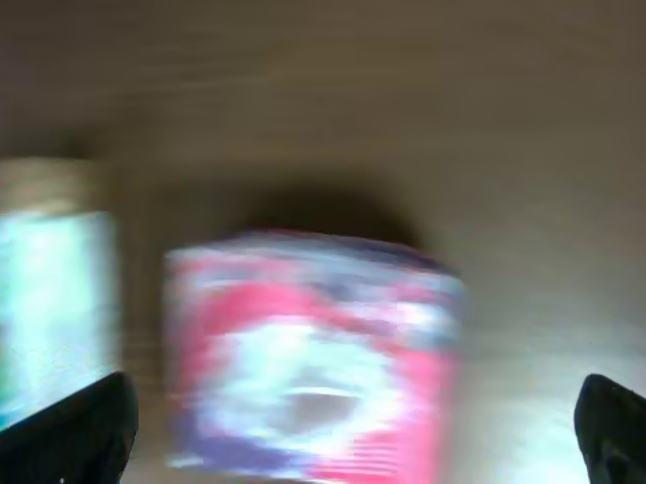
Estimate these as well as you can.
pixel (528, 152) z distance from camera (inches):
9.4
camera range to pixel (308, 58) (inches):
9.7
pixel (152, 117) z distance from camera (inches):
10.3
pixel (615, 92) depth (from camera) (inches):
9.0
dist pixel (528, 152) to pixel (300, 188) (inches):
5.2
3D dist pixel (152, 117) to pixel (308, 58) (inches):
3.8
